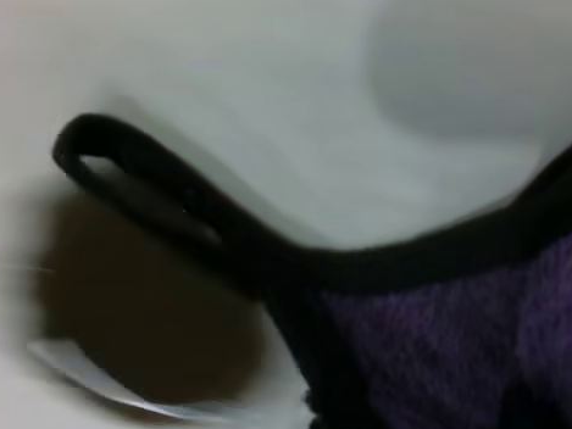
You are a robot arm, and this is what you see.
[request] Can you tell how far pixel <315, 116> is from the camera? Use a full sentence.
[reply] The camera sees pixel <315, 116> at a depth of 13.0 cm.
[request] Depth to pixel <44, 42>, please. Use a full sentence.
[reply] The z-distance from the camera to pixel <44, 42> is 13.7 cm.
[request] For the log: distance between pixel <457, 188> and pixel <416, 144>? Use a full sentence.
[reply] Pixel <416, 144> lies at a distance from pixel <457, 188> of about 1.0 cm.
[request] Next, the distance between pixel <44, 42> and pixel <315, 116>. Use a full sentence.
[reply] Between pixel <44, 42> and pixel <315, 116>, the distance is 5.1 cm.
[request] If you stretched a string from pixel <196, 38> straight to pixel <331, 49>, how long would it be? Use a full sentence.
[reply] distance from pixel <196, 38> to pixel <331, 49> is roughly 2.4 cm
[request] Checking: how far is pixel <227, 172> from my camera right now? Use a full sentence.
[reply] Seen from the camera, pixel <227, 172> lies at a depth of 13.4 cm.
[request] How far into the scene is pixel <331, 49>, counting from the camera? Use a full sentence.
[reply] From where the picture was taken, pixel <331, 49> is about 12.9 cm away.
